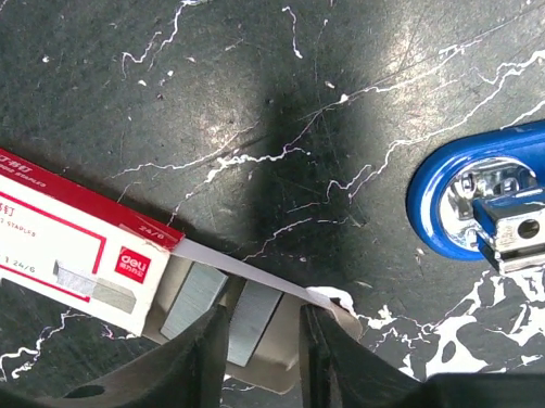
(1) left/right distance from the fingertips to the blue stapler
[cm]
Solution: right by 6.9 centimetres
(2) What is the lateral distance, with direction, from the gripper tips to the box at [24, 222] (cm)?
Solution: left by 7.4 centimetres
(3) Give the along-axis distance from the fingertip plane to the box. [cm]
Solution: 1.3 centimetres
